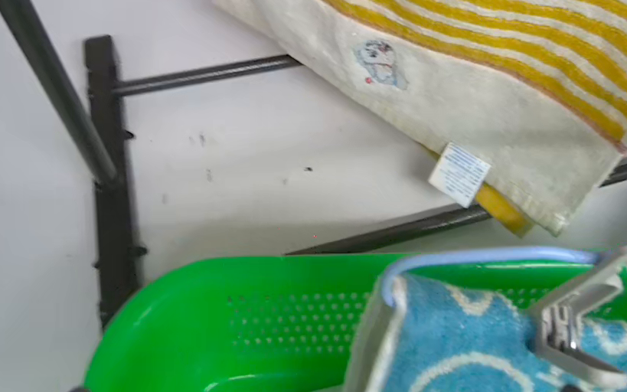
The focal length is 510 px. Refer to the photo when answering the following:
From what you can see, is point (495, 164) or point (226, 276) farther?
point (495, 164)

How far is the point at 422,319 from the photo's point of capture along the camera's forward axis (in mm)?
167

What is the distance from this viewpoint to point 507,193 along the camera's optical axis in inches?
15.44

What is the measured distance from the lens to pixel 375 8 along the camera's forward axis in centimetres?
33.4

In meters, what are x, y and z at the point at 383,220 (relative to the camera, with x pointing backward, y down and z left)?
(-0.429, 0.017, -0.057)

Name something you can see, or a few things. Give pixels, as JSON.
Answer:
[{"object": "pale plastic clothespin", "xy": [573, 326]}]

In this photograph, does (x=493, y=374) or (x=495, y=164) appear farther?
(x=495, y=164)

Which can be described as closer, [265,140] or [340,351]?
[340,351]

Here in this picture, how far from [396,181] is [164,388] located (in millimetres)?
232

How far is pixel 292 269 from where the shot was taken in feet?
0.988

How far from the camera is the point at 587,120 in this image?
0.318 metres

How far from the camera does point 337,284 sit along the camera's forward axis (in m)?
0.306

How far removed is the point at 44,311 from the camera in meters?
0.383

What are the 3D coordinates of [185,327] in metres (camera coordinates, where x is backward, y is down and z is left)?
(-0.312, 0.068, 0.073)

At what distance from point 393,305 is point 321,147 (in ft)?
0.984

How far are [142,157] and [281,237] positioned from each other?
13.8 centimetres

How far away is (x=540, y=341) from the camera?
173 millimetres

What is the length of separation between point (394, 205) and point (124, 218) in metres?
0.214
